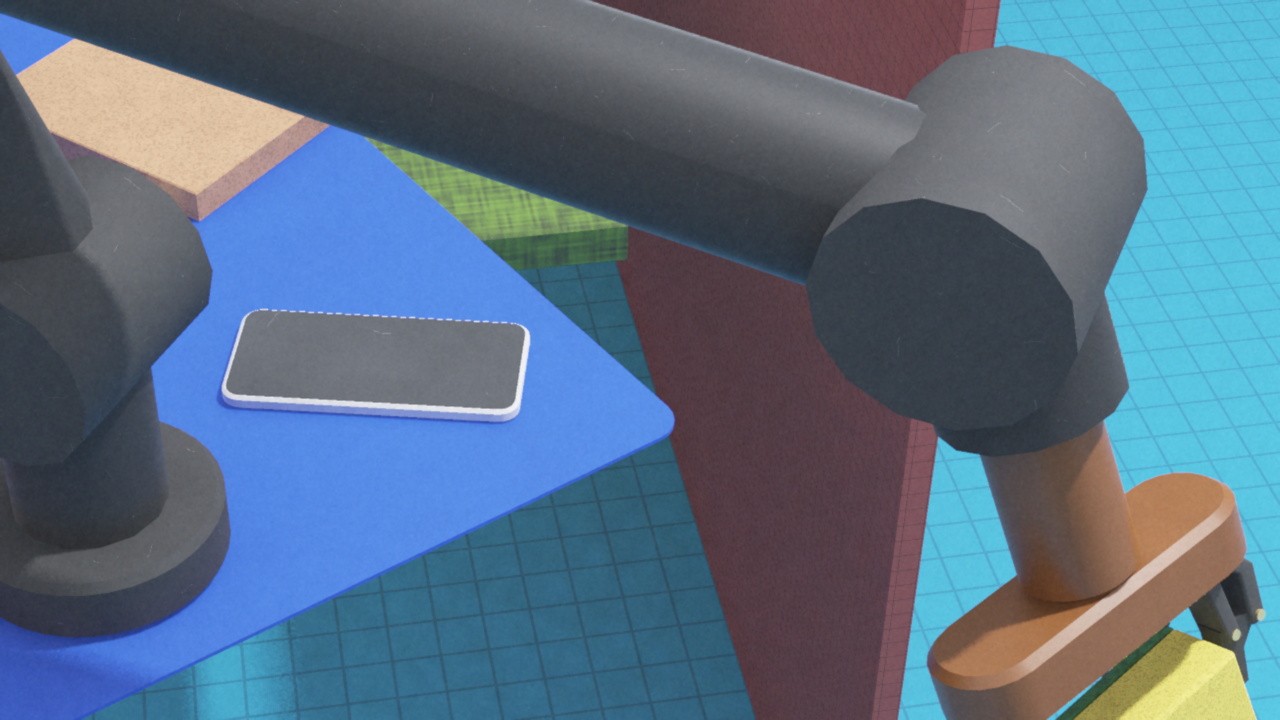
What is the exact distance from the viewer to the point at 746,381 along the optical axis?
1.94 m

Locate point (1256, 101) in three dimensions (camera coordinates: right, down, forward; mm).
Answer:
(770, -323, 2851)

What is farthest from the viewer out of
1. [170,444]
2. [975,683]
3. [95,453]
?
[170,444]

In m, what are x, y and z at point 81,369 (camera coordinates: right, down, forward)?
(-0.234, 0.004, 0.955)

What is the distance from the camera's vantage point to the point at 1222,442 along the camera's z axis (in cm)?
235.4

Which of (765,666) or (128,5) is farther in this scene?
(765,666)

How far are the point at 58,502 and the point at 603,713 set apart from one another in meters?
1.07

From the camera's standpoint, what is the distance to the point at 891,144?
2.579 ft

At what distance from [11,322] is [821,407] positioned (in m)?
0.84

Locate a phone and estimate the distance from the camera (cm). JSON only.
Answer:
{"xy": [378, 365], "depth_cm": 120.2}

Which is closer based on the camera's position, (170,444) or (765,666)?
(170,444)

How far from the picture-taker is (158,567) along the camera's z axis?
104.8 cm

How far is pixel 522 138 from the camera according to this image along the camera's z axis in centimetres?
81.3

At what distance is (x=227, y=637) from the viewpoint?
1.06m

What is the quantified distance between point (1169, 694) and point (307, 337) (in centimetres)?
52.2

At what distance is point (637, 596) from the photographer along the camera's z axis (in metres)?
2.16

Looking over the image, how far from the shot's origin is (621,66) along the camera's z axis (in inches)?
31.64

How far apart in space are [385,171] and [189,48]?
508mm
